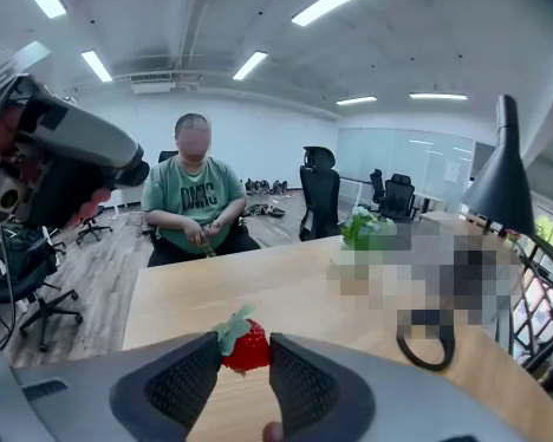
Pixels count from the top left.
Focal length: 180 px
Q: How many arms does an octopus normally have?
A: An octopus normally has eight arms.
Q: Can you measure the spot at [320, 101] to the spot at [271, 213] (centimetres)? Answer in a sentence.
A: A string stretched from the spot at [320, 101] to the spot at [271, 213] would measure 434 centimetres.
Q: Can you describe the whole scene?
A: A gripper holds a red strawberry with green leaves above a light wooden table. Across the table sits a person in a green T-shirt, with black office chairs around the room. Part of the right side of the table is pixelated, and a black lamp stands nearby.
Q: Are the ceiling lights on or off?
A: They are on.
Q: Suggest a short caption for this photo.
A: Gripper holding a strawberry
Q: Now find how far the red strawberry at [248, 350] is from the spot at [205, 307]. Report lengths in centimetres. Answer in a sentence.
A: From the spot at [205, 307] to the red strawberry at [248, 350] it is 29 centimetres.
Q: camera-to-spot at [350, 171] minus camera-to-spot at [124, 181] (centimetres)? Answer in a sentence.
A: From the viewpoint, the spot at [350, 171] is farther than the spot at [124, 181] by approximately 559 centimetres.
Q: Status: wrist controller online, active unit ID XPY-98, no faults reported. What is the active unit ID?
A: XPY-98
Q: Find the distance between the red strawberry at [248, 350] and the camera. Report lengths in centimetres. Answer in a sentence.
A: The red strawberry at [248, 350] lies at roughly 10 centimetres from the camera.
